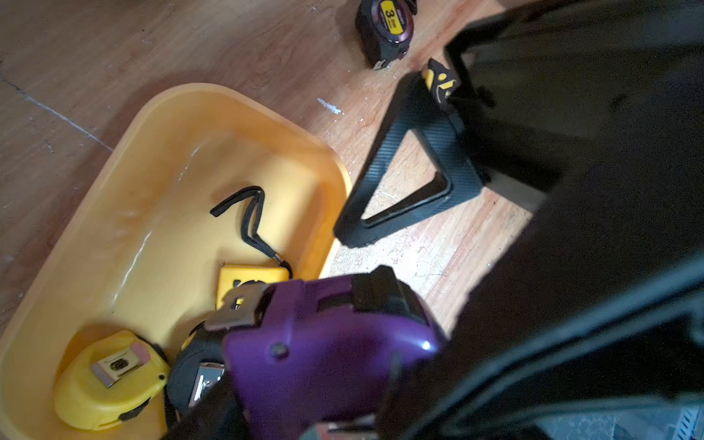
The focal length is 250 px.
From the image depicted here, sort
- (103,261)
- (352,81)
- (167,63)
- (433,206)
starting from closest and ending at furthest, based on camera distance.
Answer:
(433,206) → (103,261) → (167,63) → (352,81)

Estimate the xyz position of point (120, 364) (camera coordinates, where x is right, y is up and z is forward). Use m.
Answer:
(-0.172, -0.104, 0.181)

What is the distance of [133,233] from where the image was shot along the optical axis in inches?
8.46

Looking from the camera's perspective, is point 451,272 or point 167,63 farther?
point 451,272

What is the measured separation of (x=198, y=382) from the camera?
0.633 feet

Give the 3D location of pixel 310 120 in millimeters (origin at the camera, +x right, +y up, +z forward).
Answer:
(-48, 96, 269)

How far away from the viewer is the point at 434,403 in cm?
5.1

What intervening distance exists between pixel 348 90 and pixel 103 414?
1.072 feet

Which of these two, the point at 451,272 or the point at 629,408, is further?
the point at 451,272

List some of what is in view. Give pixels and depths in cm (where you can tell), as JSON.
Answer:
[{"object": "storage box", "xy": [244, 99], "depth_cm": 19.3}, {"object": "black tape measure", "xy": [388, 26], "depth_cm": 26.1}, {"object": "purple tape measure", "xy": [324, 354]}]

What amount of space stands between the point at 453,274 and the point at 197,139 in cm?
31.9

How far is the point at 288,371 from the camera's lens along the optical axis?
61 millimetres

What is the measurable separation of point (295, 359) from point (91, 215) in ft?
0.66

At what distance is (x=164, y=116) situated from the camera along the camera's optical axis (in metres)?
0.18

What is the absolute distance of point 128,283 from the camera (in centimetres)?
21.3

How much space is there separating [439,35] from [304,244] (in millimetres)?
308

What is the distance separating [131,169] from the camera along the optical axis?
7.25 inches

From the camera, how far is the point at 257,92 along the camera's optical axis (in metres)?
0.26
